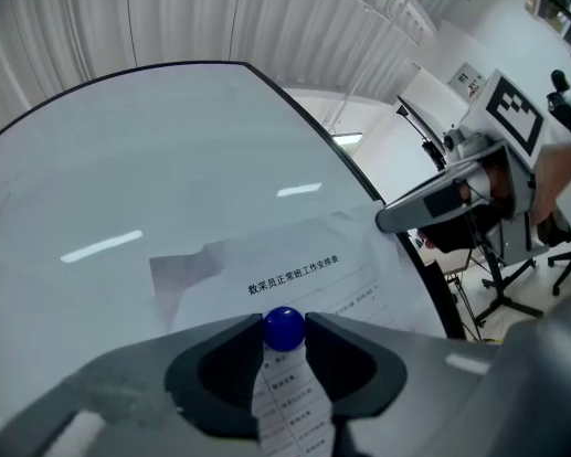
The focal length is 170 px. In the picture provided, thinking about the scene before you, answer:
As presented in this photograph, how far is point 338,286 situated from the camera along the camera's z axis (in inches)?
4.89

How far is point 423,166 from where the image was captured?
2174 millimetres

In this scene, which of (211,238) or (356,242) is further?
(356,242)

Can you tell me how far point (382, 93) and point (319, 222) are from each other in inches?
136.28

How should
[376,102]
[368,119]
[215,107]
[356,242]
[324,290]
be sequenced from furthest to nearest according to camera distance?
[368,119] > [376,102] > [215,107] > [356,242] > [324,290]

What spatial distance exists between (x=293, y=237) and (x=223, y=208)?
0.191ft

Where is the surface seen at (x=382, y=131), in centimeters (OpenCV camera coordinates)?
(180.0, -176.8, 259.7)

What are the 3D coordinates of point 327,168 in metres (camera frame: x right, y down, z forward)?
(0.051, -0.072, 0.192)

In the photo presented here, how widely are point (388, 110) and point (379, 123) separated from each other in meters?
0.28

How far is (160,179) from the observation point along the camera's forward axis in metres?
0.11

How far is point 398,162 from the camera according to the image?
2.53 metres

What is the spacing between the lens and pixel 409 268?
16.7cm

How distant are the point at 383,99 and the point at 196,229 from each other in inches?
143.13

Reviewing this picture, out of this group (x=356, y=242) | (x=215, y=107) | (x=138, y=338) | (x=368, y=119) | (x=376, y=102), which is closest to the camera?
(x=138, y=338)

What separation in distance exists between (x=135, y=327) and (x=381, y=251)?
8.00 inches

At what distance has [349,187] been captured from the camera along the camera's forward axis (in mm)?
191

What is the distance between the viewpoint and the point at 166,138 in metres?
0.13

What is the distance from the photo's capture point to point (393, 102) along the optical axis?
229.3cm

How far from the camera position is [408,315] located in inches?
5.43

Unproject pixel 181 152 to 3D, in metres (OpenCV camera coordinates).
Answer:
(-0.095, -0.071, 0.131)

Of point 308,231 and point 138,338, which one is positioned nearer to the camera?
point 138,338

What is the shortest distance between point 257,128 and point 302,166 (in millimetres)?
74

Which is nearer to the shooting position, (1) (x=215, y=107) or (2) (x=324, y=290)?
(2) (x=324, y=290)
